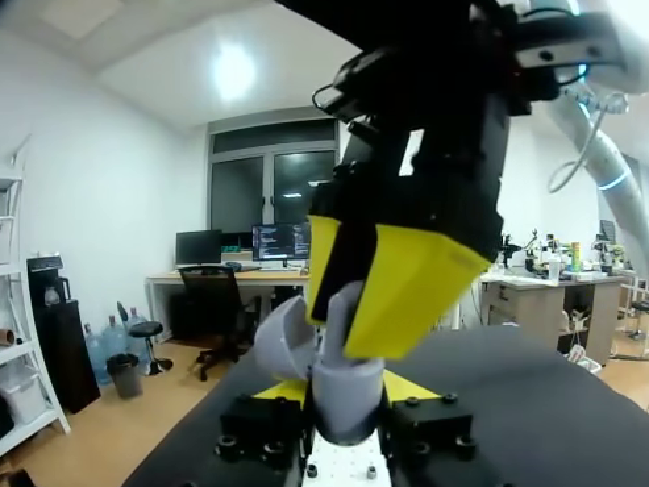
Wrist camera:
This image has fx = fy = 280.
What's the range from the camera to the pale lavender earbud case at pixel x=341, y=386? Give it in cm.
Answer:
7cm.
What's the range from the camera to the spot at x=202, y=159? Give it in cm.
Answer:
314cm.
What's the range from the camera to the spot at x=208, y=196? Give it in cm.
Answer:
321cm.
